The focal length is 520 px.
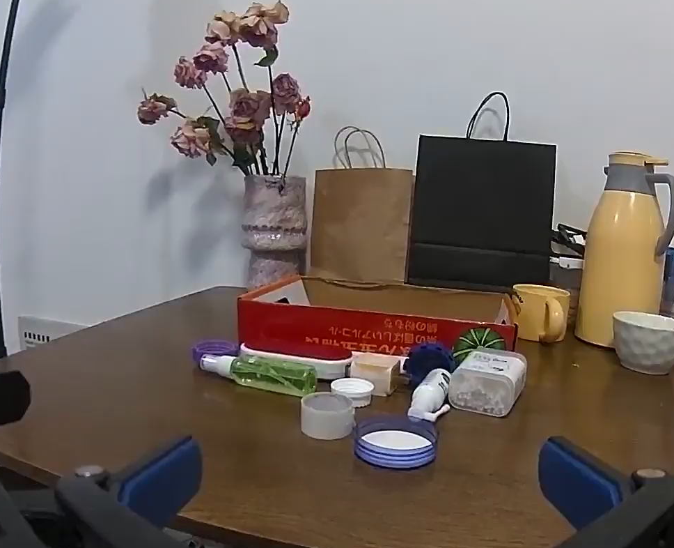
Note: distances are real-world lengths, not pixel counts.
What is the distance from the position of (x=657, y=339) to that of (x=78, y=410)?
0.67 metres

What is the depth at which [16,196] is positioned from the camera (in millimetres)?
1360

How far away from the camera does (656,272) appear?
0.69m

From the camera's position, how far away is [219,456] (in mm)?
371

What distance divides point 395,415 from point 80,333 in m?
0.50

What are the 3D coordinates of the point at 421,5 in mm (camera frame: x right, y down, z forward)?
(166, -564, 973)

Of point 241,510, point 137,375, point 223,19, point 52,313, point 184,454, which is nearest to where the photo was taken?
point 184,454

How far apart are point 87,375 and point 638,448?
56.7cm

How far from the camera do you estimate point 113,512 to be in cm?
7.1

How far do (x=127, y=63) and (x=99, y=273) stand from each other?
55.5 centimetres

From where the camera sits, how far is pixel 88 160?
1259 mm

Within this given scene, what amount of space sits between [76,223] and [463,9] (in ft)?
3.61

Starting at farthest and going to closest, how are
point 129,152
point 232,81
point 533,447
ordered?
point 129,152 > point 232,81 > point 533,447

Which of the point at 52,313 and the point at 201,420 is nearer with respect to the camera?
the point at 201,420

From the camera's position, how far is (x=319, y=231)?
3.422 ft

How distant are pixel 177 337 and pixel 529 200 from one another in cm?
61.6

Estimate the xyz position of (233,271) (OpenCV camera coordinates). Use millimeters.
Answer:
(-234, -7, 1163)

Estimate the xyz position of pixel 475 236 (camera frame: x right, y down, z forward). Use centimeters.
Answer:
(24.2, -6.9, 89.1)

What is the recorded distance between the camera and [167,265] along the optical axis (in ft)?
3.99

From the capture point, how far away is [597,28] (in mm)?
873

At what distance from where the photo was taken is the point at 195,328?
750 mm

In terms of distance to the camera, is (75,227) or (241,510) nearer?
(241,510)

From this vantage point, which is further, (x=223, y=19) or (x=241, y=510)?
(x=223, y=19)
